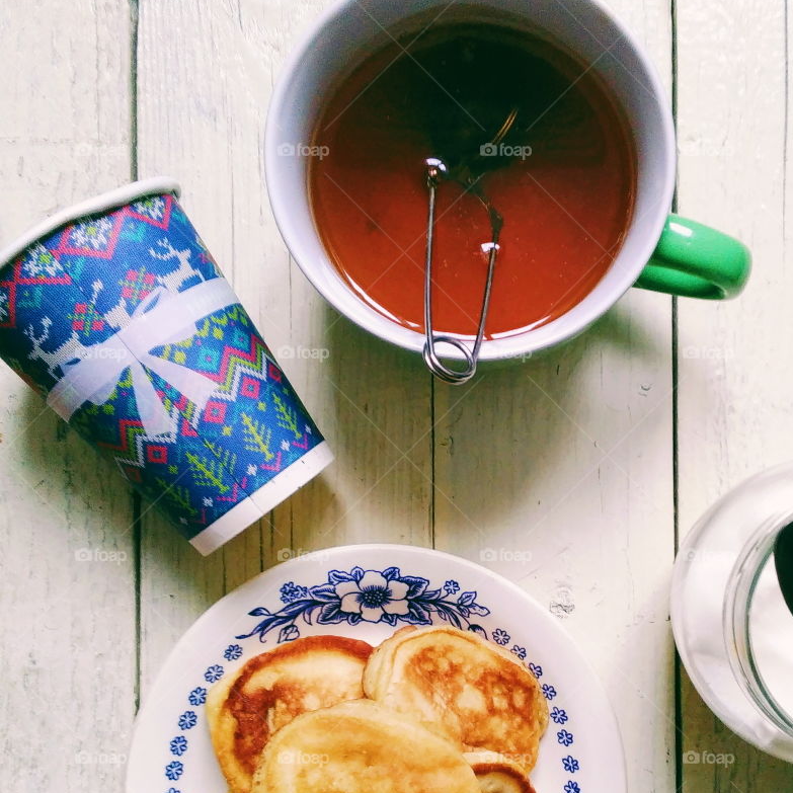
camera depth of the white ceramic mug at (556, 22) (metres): 0.415
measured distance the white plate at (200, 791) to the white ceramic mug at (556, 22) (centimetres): 25.4
